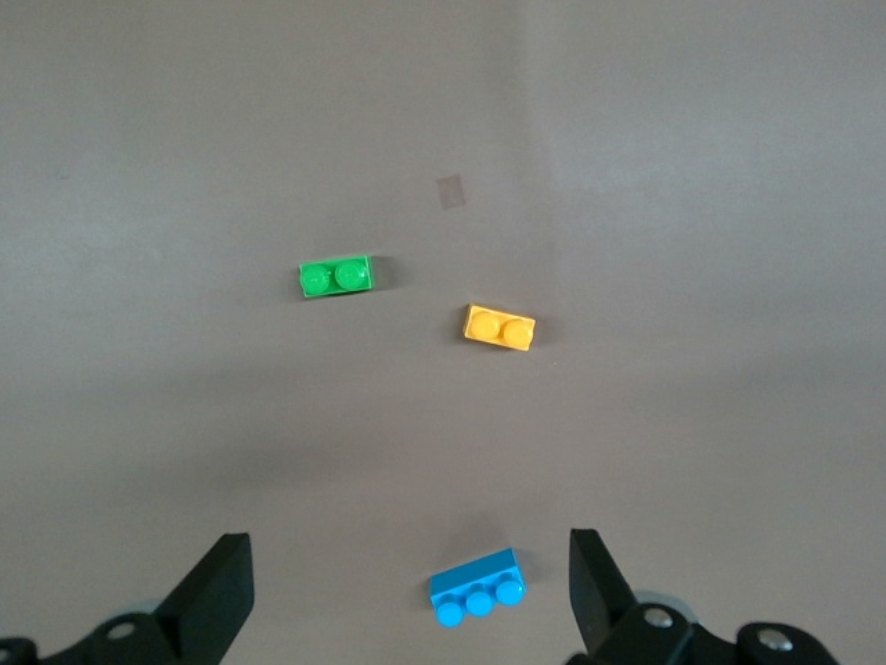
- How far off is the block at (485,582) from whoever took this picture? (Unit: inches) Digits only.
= 21.0
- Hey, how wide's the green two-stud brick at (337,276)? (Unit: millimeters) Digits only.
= 31
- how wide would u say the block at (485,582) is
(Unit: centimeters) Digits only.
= 5.5
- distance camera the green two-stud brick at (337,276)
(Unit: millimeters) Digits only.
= 482
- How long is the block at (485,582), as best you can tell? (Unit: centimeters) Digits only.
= 9.4
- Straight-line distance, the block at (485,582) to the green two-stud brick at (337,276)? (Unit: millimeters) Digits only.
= 333
